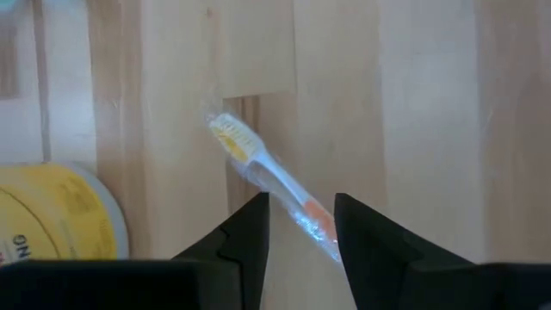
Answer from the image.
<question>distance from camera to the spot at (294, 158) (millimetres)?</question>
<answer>I'd say 154 mm.</answer>
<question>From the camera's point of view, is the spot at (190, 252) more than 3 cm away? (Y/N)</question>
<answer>Y</answer>
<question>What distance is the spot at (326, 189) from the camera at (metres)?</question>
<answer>0.151 m or so.</answer>
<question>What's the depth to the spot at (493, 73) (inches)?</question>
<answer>Somewhere near 5.2 in.</answer>
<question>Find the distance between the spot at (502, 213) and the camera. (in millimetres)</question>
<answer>Around 133 mm.</answer>
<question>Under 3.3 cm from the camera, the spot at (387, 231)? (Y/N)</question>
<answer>N</answer>
